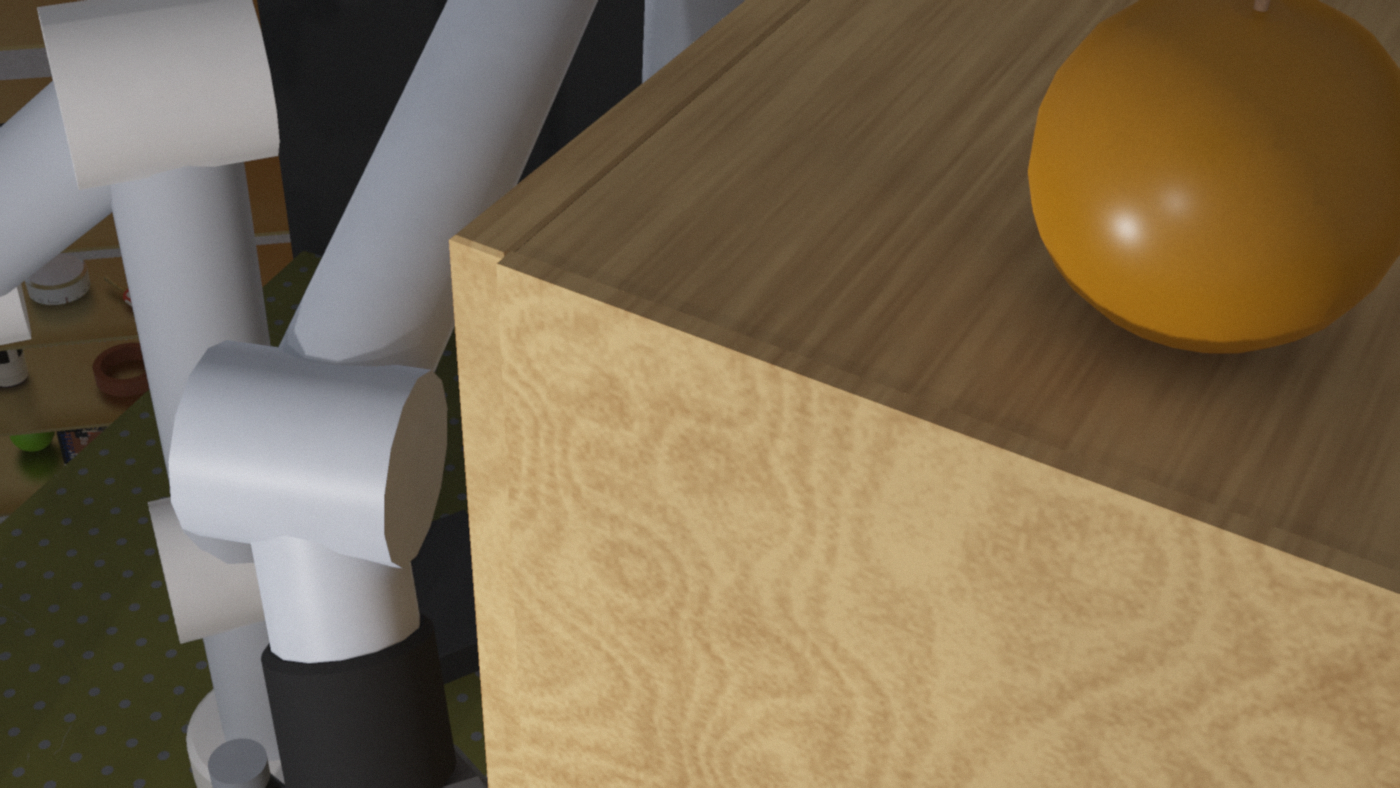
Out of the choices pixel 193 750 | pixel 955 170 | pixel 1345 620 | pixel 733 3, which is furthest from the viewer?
pixel 193 750

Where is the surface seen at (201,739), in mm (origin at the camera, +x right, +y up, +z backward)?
(-299, -207, -1067)

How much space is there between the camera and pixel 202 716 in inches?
42.54

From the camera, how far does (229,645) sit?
3.262 ft

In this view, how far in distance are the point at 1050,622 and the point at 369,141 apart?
1.162 m

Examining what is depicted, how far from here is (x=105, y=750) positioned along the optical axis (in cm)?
110.2

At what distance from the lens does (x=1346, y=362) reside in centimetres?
34.4

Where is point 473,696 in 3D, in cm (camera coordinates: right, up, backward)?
(-14.6, -19.5, -114.5)

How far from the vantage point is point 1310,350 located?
347 mm

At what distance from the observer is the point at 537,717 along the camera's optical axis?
0.444m

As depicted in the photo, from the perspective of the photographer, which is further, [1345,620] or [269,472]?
[269,472]

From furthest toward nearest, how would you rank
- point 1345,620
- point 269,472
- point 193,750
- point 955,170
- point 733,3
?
point 193,750
point 733,3
point 269,472
point 955,170
point 1345,620

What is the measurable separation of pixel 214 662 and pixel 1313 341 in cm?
79.1

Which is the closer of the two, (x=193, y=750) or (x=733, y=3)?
(x=733, y=3)

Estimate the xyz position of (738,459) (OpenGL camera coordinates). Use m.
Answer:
(0.008, -0.013, -0.356)

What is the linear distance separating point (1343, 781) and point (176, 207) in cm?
60.4

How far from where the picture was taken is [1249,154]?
301mm

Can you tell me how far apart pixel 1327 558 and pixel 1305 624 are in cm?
1.4

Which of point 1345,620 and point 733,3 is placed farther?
point 733,3

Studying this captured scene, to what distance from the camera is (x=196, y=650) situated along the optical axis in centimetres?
116.9

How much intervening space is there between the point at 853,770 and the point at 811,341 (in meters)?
0.105

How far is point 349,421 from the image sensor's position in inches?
24.10

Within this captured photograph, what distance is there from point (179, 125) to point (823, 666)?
481mm
